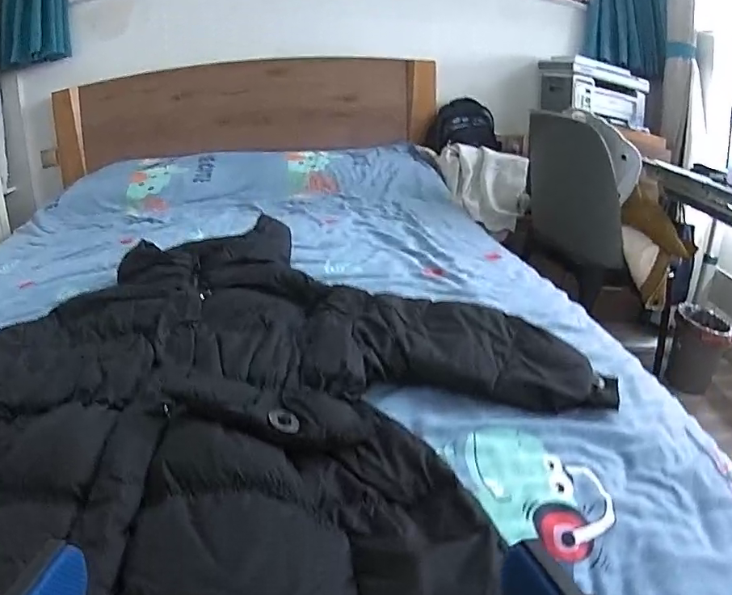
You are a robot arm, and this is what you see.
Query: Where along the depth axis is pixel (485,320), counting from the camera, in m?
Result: 0.643 m.
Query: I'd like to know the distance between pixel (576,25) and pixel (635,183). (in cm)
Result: 108.4 cm
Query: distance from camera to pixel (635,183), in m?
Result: About 1.301 m from the camera.
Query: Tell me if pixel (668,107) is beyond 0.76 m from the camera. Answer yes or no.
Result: yes
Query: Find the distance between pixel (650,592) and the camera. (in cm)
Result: I'd say 32.2 cm.
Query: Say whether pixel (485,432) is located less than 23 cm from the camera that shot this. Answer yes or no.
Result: no
